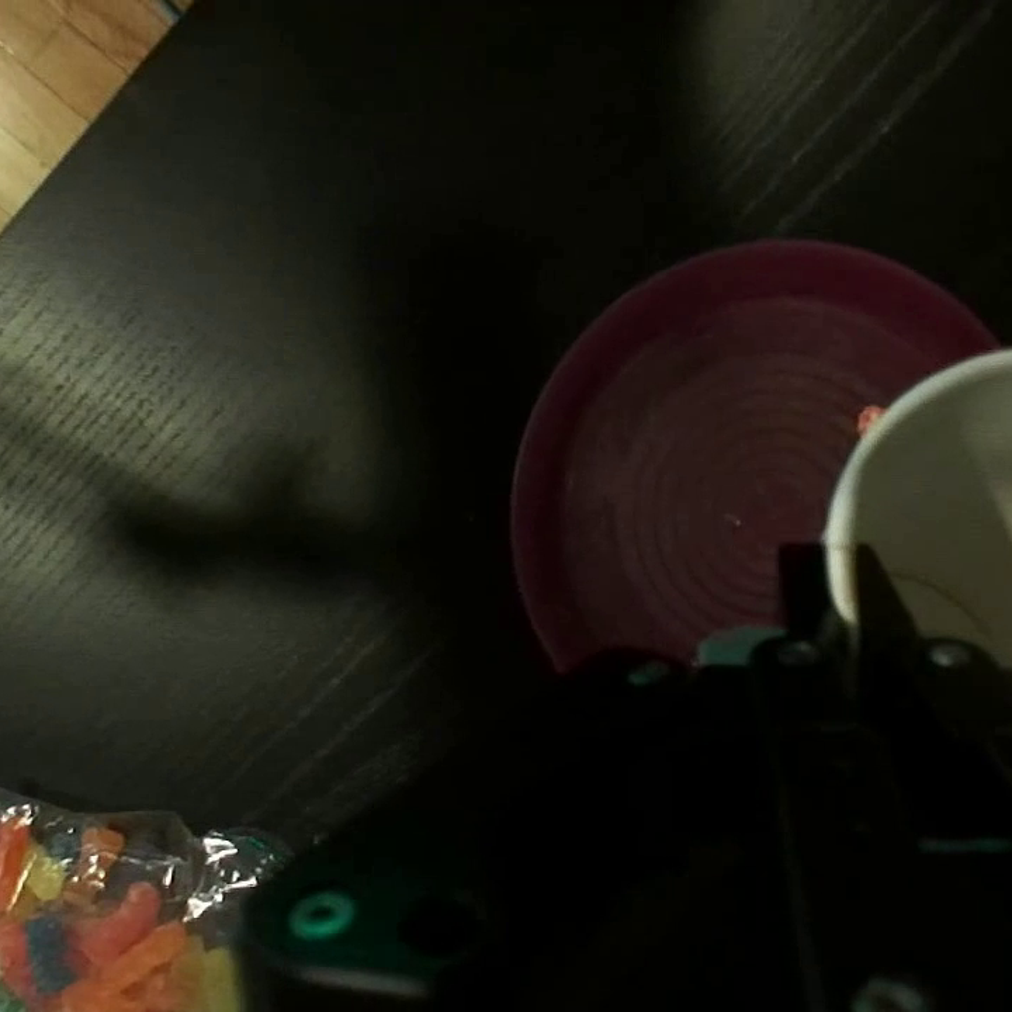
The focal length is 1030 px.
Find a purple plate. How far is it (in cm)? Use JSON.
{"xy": [711, 388], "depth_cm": 36.2}
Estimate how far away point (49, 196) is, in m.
0.356
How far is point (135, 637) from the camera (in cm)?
36.5
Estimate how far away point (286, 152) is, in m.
0.357
